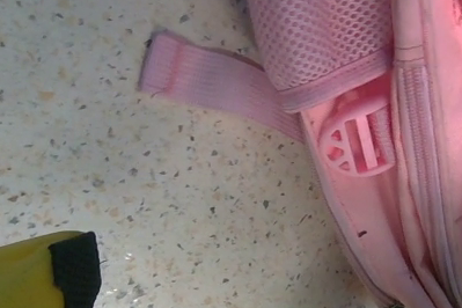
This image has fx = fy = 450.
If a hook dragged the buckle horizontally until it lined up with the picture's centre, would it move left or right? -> Left
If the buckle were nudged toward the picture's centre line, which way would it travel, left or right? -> Left
